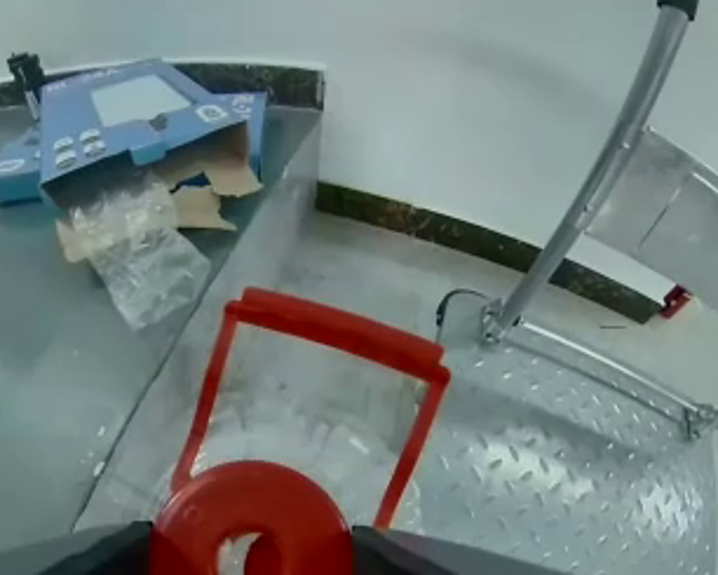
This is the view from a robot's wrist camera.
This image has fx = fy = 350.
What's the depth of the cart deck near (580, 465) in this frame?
17.3 inches
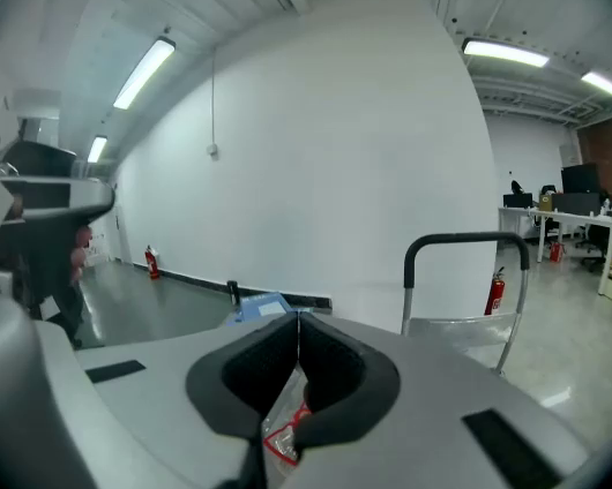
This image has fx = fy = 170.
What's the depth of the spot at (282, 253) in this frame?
46.0 inches
